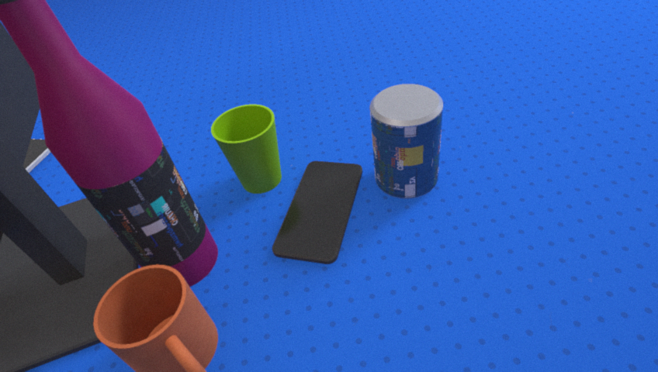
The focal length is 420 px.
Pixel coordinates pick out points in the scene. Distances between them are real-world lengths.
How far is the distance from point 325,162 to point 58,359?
0.345 meters

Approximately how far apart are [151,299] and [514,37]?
0.679 m

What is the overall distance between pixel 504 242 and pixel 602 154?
18.4cm

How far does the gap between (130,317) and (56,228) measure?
0.455 feet

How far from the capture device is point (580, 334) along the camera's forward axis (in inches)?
13.58

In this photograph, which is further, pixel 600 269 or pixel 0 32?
pixel 0 32

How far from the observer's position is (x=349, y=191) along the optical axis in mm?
487

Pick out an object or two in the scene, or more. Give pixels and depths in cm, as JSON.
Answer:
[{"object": "can", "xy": [406, 139], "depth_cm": 41.3}, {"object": "cup", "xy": [253, 152], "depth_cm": 46.1}, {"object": "phone", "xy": [319, 213], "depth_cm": 46.9}]

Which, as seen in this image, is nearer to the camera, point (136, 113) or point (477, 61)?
point (136, 113)

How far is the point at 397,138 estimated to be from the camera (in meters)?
0.414

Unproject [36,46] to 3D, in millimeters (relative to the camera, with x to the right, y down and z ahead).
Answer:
(-188, -90, 268)

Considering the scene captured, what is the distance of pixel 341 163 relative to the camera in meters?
0.524

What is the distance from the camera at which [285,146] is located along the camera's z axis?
577mm

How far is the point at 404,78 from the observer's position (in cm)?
66.1

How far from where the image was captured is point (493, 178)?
0.482m

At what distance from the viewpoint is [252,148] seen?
45.7cm

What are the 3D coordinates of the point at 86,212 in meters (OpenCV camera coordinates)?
(-0.302, 0.033, 0.519)
